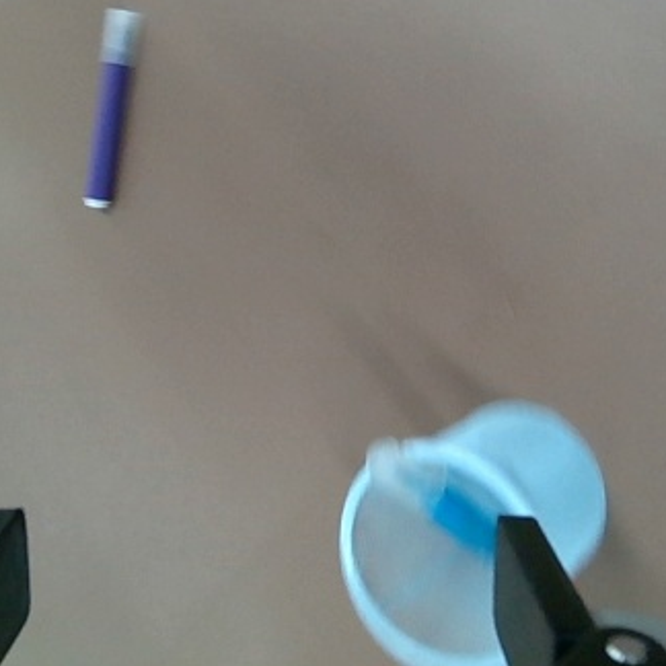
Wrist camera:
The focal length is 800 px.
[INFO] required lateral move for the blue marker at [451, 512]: right
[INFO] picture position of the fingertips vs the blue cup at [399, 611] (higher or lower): higher
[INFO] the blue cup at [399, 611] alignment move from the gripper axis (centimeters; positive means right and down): [4.5, 11.5]
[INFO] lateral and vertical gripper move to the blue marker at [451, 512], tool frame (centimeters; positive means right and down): [6.5, 6.9]
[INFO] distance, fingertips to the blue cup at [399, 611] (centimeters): 20.1
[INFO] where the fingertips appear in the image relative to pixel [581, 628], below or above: above
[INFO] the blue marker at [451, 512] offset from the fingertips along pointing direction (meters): 0.154
